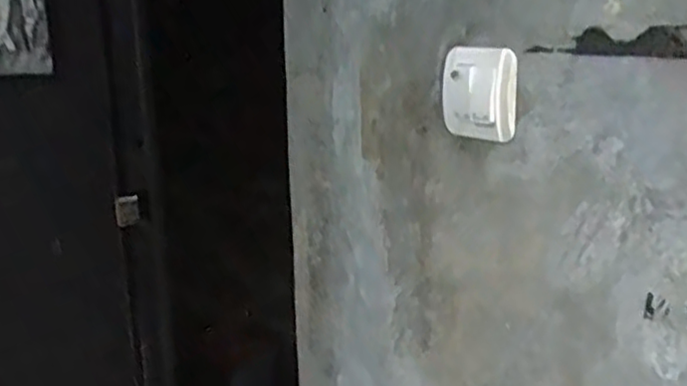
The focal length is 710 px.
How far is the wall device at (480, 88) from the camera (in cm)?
63.6
